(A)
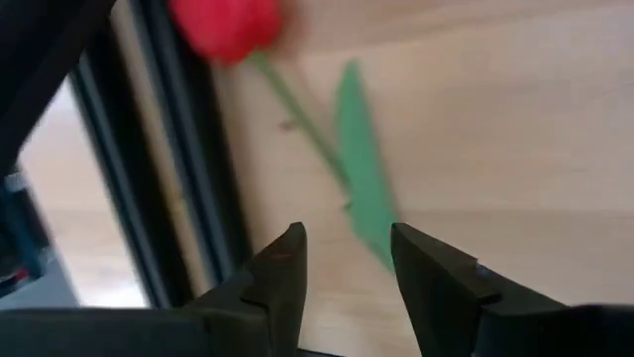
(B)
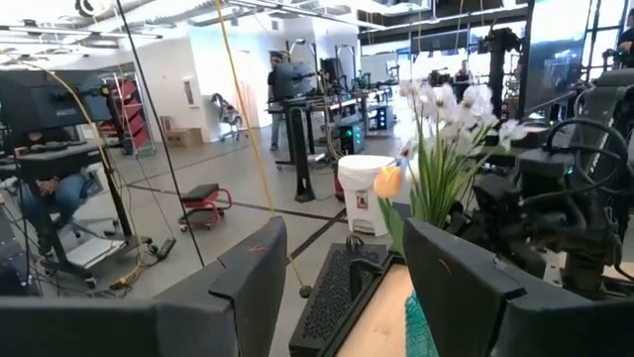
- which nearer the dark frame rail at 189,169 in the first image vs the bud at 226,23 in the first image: the bud
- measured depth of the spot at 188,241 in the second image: 306 centimetres
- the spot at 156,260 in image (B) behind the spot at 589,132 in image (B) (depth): 229 centimetres
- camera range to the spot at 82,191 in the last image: 278 centimetres
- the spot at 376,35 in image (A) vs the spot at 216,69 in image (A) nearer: the spot at 376,35 in image (A)
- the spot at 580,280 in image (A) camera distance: 13 centimetres
